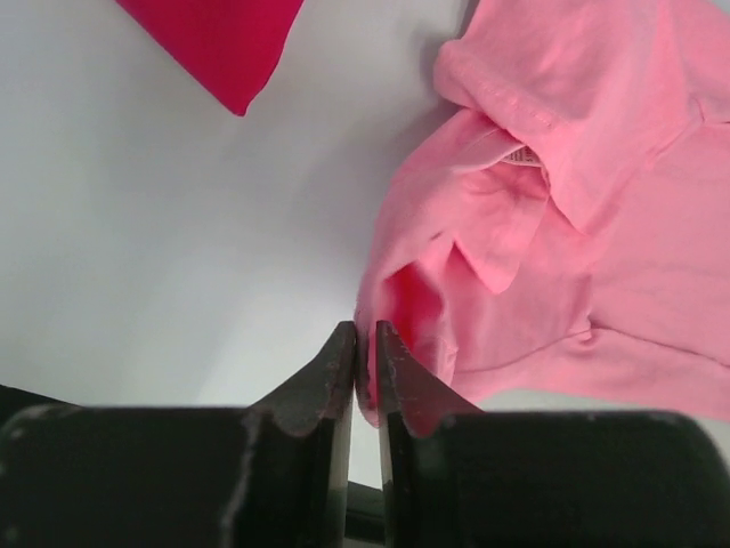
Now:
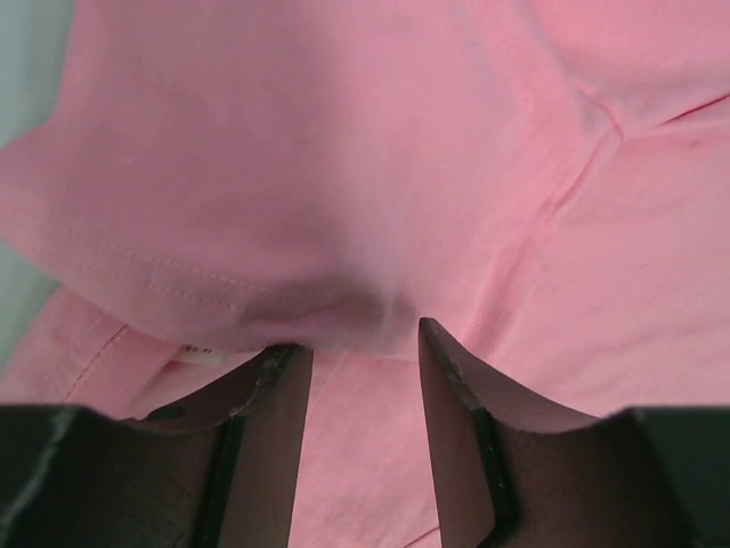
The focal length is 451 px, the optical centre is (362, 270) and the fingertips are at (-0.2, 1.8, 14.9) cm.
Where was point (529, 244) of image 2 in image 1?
[637, 171]
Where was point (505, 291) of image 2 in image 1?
[619, 195]
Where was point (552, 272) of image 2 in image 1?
[639, 201]
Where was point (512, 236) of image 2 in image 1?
[630, 163]
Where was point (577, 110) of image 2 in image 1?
[684, 96]
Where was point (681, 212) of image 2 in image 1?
[718, 189]
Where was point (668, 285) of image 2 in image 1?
[699, 237]
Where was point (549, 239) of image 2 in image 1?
[647, 172]
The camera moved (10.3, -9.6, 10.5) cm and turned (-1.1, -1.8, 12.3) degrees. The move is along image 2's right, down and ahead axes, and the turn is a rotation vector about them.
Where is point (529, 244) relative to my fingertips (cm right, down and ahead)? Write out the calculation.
Match in image 1: (637, 171)
Lens distortion: small
Corrected for the turn = (637, 171) rotated by (1.1, 1.8, -12.3) degrees = (629, 101)
Parallax in y = 101 - 244 = -143 px
Pixels from centre = 101 - 270 = -169 px
Depth = (focal length * move down - pixels from centre * move ahead) / parallax = (451 * (-9.6) - (-169) * 10.5) / (-143) = (-4329.6 - (-1774.5)) / (-143) = -2555.1 / (-143) = 17.9 cm
Right of the camera = (x - centre x) * depth / focal length = (529 - 362) * 17.9 / 451 = 6.6 cm
Down from the camera = (y - centre y) * depth / focal length = (244 - 270) * 17.9 / 451 = -1.0 cm
Offset = (right, down, depth) - fingertips = (6.6, -1.0, 17.9) - (-0.2, 1.8, 14.9) = (6.8, -2.8, 3.0) cm
Between the fingers? no
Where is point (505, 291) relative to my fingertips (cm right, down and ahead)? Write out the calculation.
Match in image 1: (619, 195)
Lens distortion: small
Corrected for the turn = (619, 195) rotated by (1.1, 1.8, -12.3) degrees = (616, 129)
Parallax in y = 129 - 291 = -162 px
Pixels from centre = 129 - 270 = -141 px
Depth = (focal length * move down - pixels from centre * move ahead) / parallax = (451 * (-9.6) - (-141) * 10.5) / (-162) = (-4329.6 - (-1480.5)) / (-162) = -2849.1 / (-162) = 17.6 cm
Right of the camera = (x - centre x) * depth / focal length = (505 - 362) * 17.6 / 451 = 5.6 cm
Down from the camera = (y - centre y) * depth / focal length = (291 - 270) * 17.6 / 451 = 0.8 cm
Offset = (right, down, depth) - fingertips = (5.6, 0.8, 17.6) - (-0.2, 1.8, 14.9) = (5.8, -1.0, 2.7) cm
Between the fingers? no
